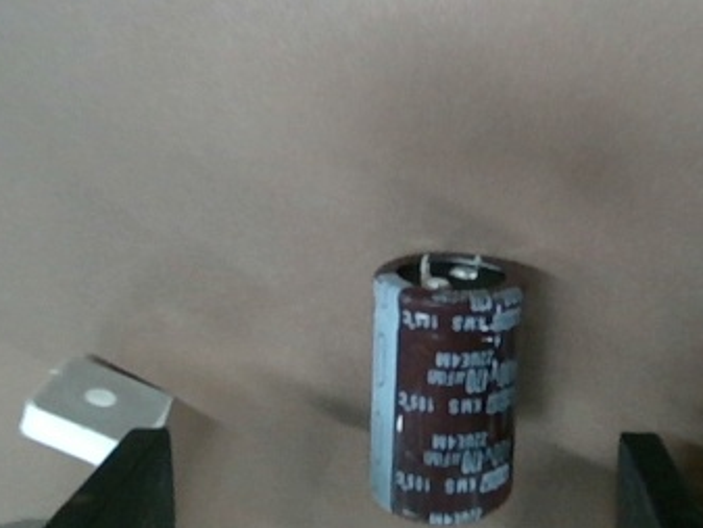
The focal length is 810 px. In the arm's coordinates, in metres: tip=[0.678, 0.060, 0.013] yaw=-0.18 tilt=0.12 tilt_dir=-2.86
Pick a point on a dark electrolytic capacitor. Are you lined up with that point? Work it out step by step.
Dark electrolytic capacitor: at (445, 309)
Spot straight below the gripper: (393, 479)
Error right in the picture ≈ 0.012 m
Error up in the picture ≈ 0.039 m
Picture right, in the arm's axes = (cos(yaw), sin(yaw)) = (cos(-0.18), sin(-0.18)) = (0.984, -0.179)
Picture up, in the arm's axes = (-sin(yaw), cos(yaw)) = (0.179, 0.984)
Move = error right · picture right + error up · picture up = 0.012 · (0.984, -0.179) + 0.039 · (0.179, 0.984) = (0.019, 0.036) m
Goal = tip + move = (0.678, 0.060) + (0.019, 0.036) = (0.697, 0.096) m
Length of the move = √(0.019² + 0.036²) = 0.041 m
Lined up (within 0.02 m)? 0.041 ≥ 0.02, so no
